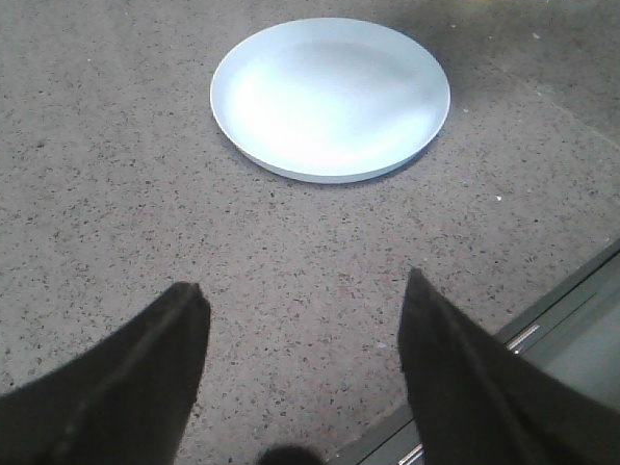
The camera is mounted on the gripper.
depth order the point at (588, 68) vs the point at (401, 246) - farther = The point at (588, 68).
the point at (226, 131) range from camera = 360 mm.
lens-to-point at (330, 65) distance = 425 mm.
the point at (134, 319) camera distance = 96 mm.
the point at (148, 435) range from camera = 89 mm.
